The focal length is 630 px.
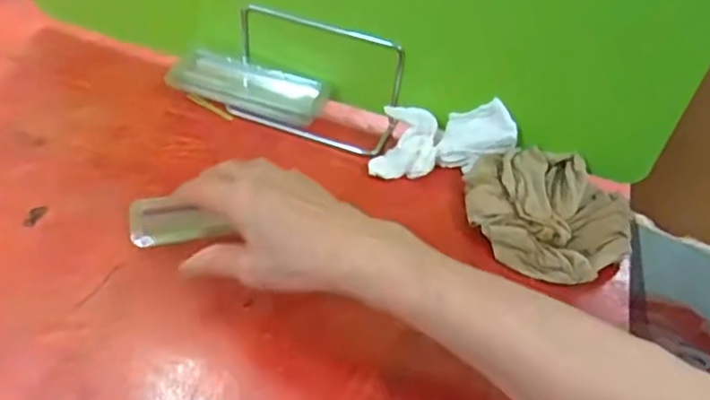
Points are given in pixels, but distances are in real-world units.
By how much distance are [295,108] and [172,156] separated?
0.117 m

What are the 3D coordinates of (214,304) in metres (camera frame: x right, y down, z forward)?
(-0.095, 0.071, 0.431)

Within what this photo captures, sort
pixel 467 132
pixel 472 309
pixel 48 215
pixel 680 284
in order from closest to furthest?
pixel 472 309, pixel 48 215, pixel 467 132, pixel 680 284

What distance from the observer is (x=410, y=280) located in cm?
33.4

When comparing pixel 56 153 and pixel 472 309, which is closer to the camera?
pixel 472 309

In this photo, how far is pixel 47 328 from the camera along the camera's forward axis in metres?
0.408

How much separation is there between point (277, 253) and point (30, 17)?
0.452m

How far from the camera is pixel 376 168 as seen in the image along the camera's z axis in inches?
20.86

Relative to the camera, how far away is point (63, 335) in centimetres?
40.6

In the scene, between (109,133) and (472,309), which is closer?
(472,309)

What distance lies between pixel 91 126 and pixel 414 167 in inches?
11.14

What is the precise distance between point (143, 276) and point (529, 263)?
277 mm

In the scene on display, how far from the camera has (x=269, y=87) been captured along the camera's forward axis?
58.2cm

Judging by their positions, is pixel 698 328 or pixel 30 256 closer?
pixel 30 256

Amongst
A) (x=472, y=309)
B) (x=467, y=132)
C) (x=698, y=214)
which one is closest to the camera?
(x=472, y=309)

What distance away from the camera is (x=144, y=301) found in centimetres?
42.8

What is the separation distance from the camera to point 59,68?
59.5 cm

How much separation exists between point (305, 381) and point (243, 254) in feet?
0.300

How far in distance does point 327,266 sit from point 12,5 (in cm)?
51.7

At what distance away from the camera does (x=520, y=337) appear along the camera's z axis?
32.6cm

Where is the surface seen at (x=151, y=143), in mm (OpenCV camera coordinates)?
(-175, -48, 544)

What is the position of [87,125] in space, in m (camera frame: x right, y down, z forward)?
(-0.233, -0.065, 0.553)

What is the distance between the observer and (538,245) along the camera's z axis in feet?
1.530
